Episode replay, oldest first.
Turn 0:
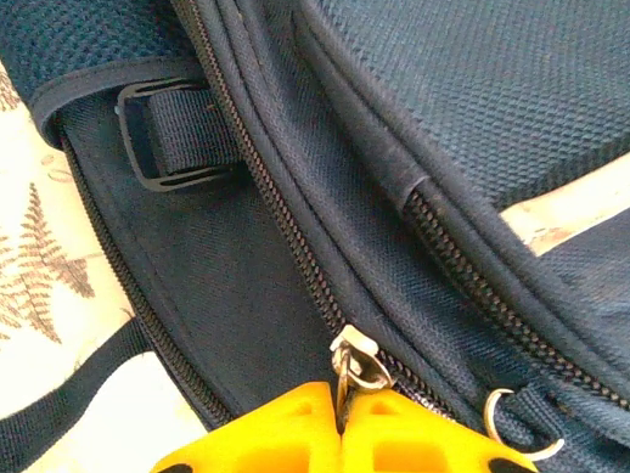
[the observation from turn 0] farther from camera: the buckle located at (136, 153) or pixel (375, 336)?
The buckle located at (136, 153), it's more distant.
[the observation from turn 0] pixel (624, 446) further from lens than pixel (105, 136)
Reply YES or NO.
NO
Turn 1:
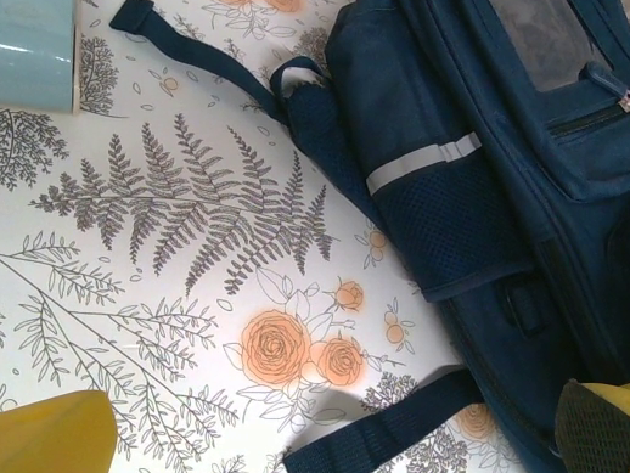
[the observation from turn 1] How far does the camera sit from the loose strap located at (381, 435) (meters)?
Close to 0.252 m.
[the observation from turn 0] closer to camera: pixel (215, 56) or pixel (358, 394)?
Pixel (358, 394), it seems.
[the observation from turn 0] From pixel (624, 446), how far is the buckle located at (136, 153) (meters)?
I'd say 0.150 m.
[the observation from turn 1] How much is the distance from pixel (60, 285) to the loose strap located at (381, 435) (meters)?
They're about 0.177 m apart.
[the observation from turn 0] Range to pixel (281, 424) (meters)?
It's about 0.074 m away.
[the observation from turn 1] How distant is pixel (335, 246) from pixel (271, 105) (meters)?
Around 0.096 m.
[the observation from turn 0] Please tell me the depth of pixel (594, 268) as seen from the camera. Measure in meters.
Roughly 0.094 m from the viewpoint.
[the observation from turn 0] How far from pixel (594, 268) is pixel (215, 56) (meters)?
Straight line: 0.096 m.
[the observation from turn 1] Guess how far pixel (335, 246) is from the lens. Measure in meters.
It's roughly 0.293 m from the lens.
